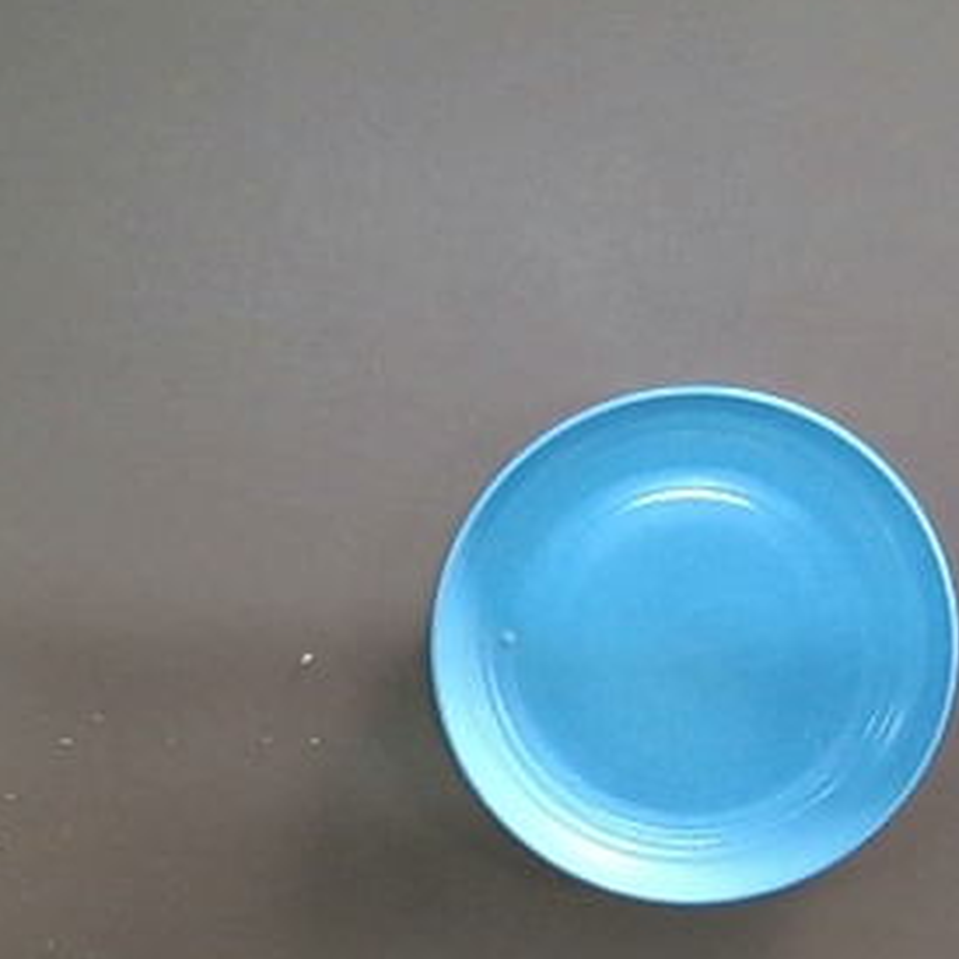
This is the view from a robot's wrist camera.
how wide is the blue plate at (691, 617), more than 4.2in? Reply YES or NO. YES
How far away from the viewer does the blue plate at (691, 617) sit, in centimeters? 52.7cm
